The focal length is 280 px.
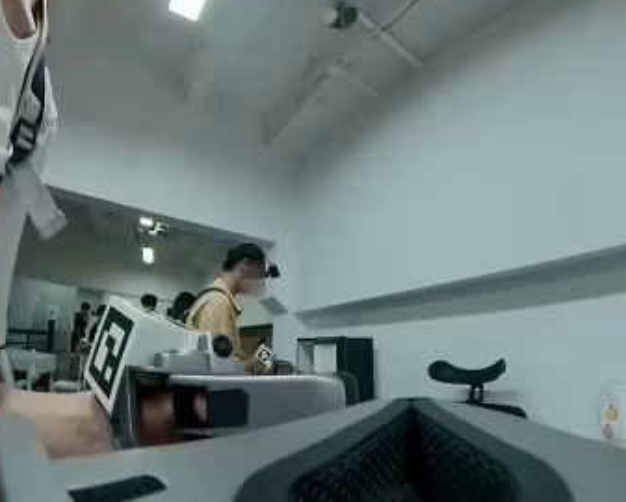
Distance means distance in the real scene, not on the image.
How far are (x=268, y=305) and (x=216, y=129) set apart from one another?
172.6 cm

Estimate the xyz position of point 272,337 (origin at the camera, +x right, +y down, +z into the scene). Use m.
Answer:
(-0.463, 0.910, 3.046)

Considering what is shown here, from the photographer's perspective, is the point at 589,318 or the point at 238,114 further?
the point at 238,114

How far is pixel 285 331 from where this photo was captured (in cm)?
262.9

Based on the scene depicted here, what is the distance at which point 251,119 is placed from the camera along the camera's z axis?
2835 millimetres

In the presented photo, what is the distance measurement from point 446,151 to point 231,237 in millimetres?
2017

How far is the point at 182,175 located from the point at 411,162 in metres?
1.896

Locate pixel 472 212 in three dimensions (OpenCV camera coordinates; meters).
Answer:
(0.725, -0.191, 1.145)

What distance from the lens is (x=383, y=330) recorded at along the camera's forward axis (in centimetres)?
173.2

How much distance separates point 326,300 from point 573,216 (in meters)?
1.694

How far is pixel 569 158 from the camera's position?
2.511ft

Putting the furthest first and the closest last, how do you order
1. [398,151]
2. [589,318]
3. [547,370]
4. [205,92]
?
[205,92] → [398,151] → [547,370] → [589,318]

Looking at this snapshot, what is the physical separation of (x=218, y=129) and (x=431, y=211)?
7.334ft

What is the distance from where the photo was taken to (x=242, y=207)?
2652 millimetres

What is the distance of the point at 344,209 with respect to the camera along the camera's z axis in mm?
2137

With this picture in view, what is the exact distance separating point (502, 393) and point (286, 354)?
1.944 m

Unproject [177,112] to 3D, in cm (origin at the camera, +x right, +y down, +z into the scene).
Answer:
(-131.5, -124.8, 255.7)

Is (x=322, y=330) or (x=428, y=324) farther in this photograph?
(x=322, y=330)

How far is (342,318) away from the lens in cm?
215.6

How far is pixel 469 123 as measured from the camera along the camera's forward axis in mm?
1261

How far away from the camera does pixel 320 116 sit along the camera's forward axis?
8.033 feet

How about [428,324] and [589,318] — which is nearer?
[589,318]

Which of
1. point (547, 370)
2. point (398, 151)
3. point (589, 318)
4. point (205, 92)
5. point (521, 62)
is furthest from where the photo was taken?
point (205, 92)
